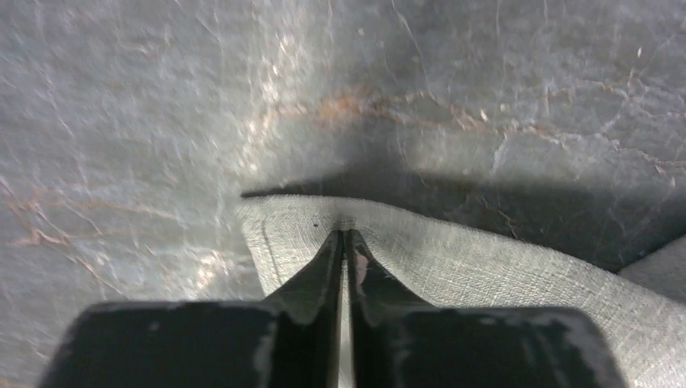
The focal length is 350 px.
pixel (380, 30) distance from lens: 11.4 centimeters
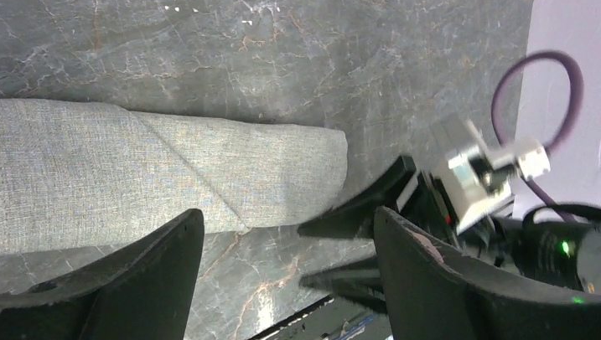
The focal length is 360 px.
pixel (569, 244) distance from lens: 24.3 centimeters
